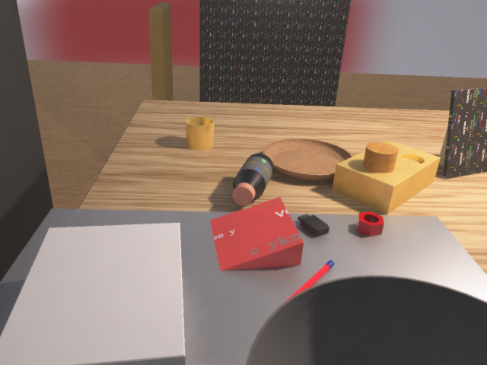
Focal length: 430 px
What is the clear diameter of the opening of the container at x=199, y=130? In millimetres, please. 49 millimeters
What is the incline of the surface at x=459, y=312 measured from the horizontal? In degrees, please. 74°
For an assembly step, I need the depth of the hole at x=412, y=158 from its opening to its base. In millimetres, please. 7 millimeters
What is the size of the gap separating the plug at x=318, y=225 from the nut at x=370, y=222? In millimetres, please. 40 millimeters
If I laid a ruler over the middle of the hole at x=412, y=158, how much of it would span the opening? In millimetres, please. 38 millimeters
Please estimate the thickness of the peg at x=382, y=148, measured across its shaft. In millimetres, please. 47 millimeters
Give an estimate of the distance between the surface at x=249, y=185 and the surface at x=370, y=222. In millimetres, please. 171 millimeters
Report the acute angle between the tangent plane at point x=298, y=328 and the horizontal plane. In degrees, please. 69°
